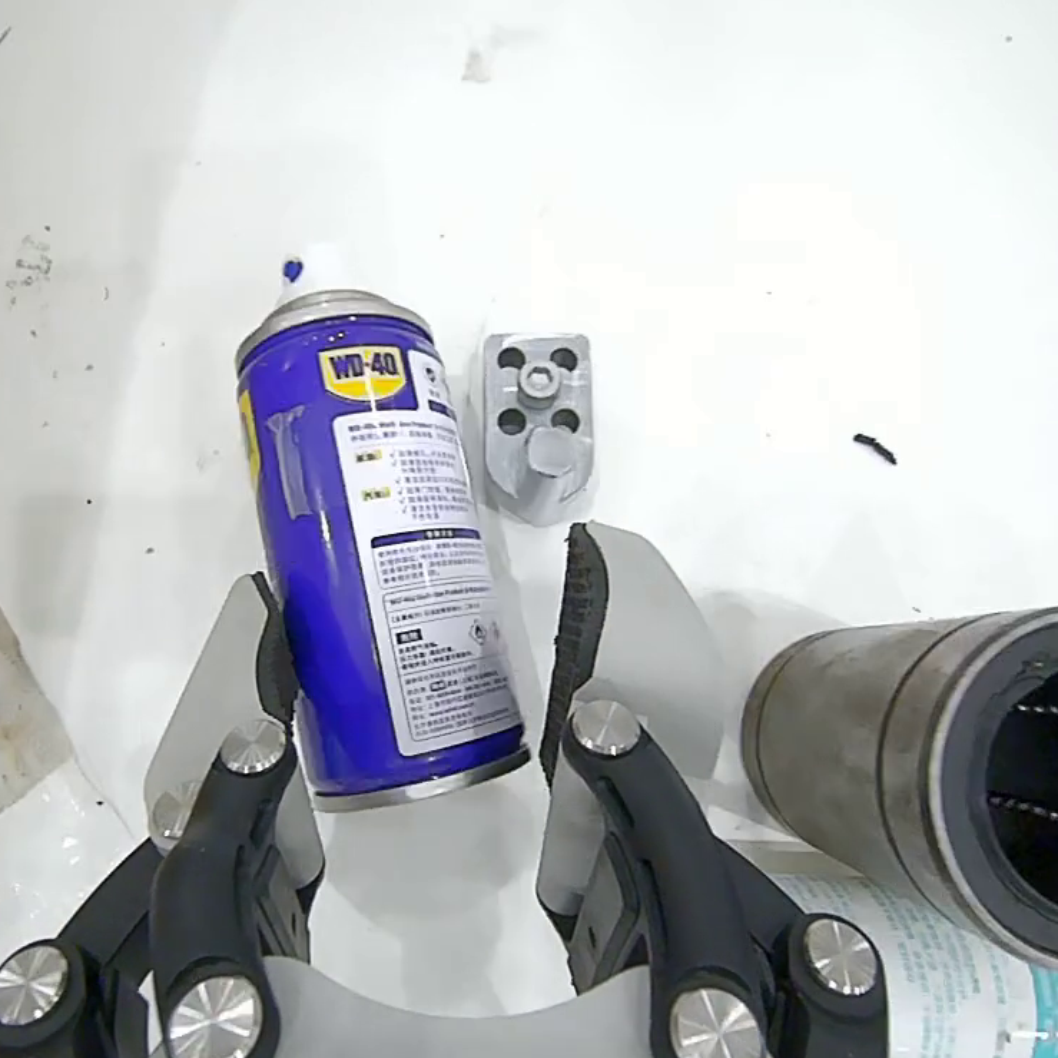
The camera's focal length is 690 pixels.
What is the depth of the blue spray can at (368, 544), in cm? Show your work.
Real size ≈ 3.5 cm
Edge pixels: (269, 565), (476, 522)
Size in pixels = √((476 - 269)² + (565 - 522)²) = 211 px
Depth = focal length × real size / size in pixels = 690 × 3.5 / 211 = 11.4 cm
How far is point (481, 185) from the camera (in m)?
0.181
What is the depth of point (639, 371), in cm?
17.3
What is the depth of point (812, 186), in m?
0.180
